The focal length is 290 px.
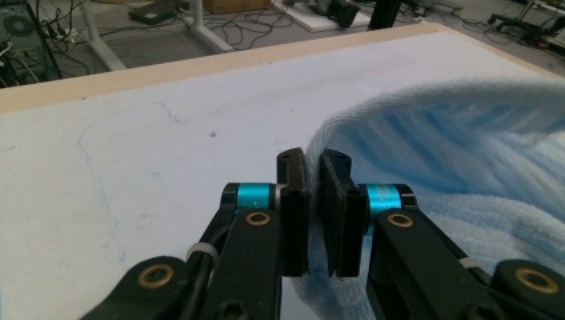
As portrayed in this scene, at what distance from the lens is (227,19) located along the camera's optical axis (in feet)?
6.776

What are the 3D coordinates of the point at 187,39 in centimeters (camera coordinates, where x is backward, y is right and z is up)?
(-176.5, -58.6, 74.0)

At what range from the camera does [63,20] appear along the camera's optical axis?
60.67 inches

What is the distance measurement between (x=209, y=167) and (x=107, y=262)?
8.9 centimetres

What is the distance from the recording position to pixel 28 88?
26.4cm

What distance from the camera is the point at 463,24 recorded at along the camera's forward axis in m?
2.818

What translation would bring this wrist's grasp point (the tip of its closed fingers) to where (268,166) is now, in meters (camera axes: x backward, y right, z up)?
(-0.115, -0.021, 0.003)

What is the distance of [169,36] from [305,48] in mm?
1653

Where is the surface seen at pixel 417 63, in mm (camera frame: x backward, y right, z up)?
(-415, 194, 139)

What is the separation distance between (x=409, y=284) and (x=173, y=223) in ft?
0.517

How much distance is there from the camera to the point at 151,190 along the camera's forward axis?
197mm

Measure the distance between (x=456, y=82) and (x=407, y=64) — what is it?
69 millimetres

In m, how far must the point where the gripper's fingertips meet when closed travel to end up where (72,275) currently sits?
0.137

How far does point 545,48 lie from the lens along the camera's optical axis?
8.607 ft

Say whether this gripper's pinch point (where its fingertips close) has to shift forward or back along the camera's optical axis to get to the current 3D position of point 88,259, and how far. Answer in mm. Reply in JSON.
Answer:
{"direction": "forward", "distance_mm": 45}

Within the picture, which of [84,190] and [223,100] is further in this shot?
[223,100]

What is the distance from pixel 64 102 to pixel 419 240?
0.965 ft

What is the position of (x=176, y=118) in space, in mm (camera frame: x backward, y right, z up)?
(-254, -93, 37)

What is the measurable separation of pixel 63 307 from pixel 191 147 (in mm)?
127

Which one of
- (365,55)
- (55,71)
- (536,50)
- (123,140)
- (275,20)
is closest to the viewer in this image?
(123,140)

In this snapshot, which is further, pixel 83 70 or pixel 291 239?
pixel 83 70

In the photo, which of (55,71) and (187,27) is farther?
(187,27)

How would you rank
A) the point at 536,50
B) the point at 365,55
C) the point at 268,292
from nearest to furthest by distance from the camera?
the point at 268,292
the point at 365,55
the point at 536,50

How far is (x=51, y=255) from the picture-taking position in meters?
0.157

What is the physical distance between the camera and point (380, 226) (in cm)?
6.9

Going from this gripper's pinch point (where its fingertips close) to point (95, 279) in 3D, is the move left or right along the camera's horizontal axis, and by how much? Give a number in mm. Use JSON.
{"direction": "left", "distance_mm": 109}

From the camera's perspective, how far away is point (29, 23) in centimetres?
110.4
